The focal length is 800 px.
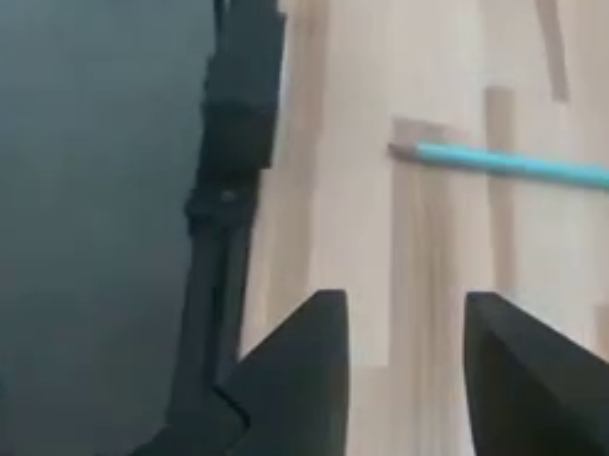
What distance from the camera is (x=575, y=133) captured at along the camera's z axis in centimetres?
36.2

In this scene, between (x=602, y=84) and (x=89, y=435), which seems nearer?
(x=602, y=84)

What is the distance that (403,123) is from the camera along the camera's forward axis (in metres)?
0.344

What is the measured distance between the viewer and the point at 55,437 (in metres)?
1.059

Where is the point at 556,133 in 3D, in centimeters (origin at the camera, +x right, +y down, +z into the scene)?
(11.5, -4.3, 35.9)

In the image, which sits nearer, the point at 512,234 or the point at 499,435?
the point at 499,435

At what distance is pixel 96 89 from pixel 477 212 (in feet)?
3.545

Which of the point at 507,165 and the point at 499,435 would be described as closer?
the point at 499,435

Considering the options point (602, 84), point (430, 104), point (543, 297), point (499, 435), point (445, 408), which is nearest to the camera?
point (499, 435)

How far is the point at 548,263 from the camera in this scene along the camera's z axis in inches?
12.91

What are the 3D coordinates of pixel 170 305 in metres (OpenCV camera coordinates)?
(-0.192, 0.110, 1.169)

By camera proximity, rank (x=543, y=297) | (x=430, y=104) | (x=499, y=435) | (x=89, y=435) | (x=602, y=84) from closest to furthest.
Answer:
1. (x=499, y=435)
2. (x=543, y=297)
3. (x=430, y=104)
4. (x=602, y=84)
5. (x=89, y=435)

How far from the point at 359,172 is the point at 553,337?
24.1 cm

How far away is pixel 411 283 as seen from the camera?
31.1 cm

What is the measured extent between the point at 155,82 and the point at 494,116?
1.050 meters

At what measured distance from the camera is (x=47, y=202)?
120.2cm

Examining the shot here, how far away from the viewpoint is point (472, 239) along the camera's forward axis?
0.326 metres

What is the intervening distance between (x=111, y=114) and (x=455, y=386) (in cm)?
108.6

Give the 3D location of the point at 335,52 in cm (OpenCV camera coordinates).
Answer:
(1.4, -7.9, 35.4)

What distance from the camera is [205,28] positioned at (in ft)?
4.603

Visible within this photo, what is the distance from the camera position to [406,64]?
14.15 inches

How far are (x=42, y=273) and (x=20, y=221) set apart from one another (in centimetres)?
8.9
